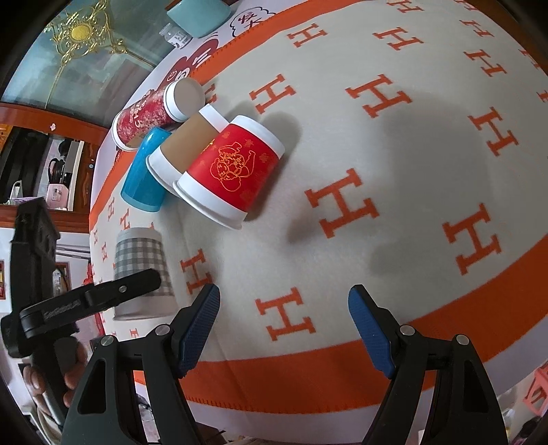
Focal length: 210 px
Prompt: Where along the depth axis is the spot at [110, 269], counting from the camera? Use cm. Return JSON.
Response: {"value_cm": 36.7}

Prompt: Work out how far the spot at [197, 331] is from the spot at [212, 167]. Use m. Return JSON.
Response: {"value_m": 0.110}

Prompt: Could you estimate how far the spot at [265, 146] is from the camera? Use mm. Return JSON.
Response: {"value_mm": 149}

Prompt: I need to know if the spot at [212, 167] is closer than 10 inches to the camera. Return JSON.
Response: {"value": true}

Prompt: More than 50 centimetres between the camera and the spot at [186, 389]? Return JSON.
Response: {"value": false}

